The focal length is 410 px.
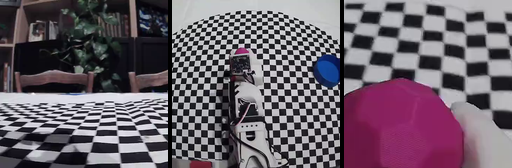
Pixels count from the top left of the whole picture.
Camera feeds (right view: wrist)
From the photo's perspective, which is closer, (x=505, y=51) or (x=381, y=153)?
(x=381, y=153)

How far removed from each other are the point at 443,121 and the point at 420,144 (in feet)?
0.037

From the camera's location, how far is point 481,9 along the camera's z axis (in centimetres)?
41.5

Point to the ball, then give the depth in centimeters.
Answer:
[395,146], 9.1 centimeters

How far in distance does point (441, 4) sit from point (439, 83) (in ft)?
0.399

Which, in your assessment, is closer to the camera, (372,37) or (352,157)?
(352,157)

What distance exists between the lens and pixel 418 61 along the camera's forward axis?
34.2 cm

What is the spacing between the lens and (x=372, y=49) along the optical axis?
0.350m

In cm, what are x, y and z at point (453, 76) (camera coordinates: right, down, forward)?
(2.0, -0.6, 33.2)

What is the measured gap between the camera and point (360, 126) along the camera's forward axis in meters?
0.097

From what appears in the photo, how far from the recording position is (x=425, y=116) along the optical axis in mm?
98

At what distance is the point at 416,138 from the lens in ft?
0.305

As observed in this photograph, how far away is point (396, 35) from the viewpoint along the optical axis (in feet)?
1.205

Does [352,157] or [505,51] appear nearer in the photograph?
[352,157]

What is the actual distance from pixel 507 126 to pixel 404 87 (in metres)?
0.202

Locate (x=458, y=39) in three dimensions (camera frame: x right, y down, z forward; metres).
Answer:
(0.028, -0.041, 0.372)

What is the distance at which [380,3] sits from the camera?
40.6cm
